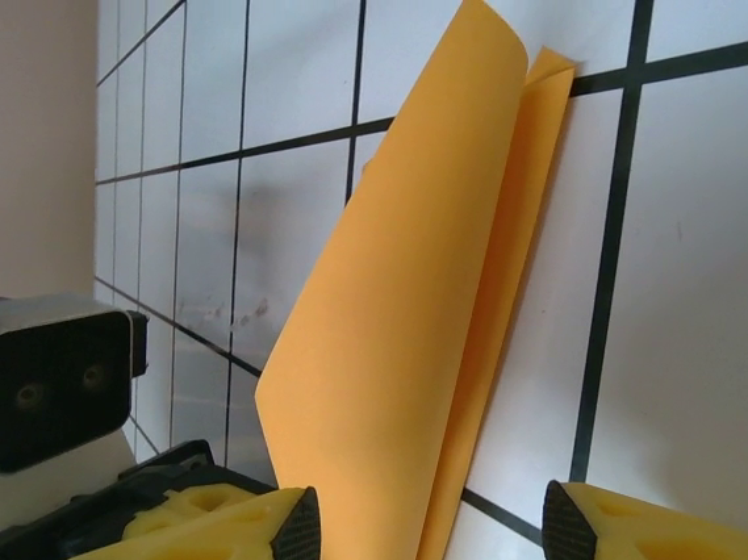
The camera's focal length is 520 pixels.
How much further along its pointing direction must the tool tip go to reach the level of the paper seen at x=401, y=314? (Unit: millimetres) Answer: About 32 mm
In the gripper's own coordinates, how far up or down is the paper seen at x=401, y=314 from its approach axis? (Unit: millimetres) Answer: Up 24 mm
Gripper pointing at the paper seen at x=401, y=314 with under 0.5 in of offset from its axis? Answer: No
